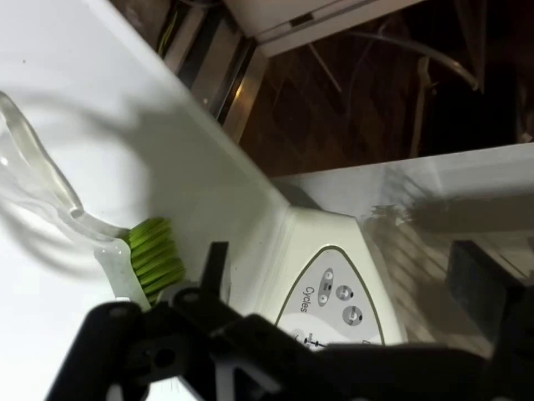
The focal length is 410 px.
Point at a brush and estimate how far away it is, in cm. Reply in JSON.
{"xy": [93, 231], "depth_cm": 33.6}
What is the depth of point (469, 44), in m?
1.908
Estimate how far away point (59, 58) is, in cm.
32.2
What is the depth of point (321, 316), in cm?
46.1
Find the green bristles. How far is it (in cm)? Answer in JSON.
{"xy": [153, 259], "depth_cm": 37.2}
